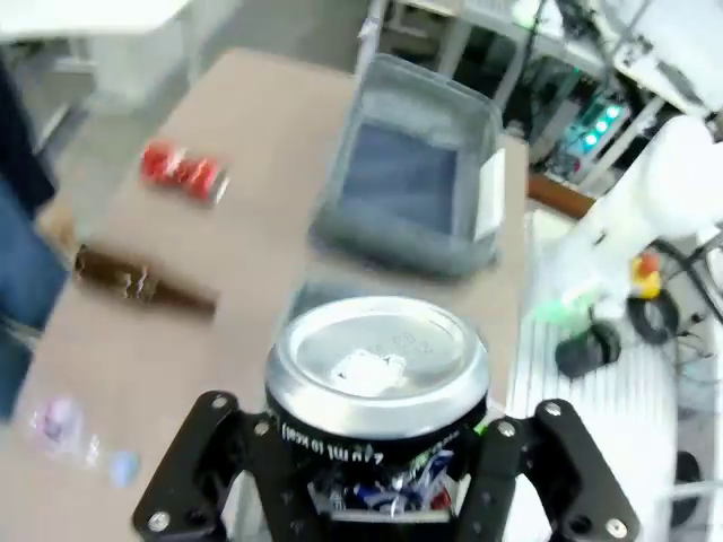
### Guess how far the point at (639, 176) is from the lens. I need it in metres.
0.446m

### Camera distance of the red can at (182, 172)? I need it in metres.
0.459m

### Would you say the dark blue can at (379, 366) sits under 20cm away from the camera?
yes

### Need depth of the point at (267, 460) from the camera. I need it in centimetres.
9.6cm

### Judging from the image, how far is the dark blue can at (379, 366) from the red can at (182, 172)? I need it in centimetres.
45.0cm

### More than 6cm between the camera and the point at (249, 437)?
yes

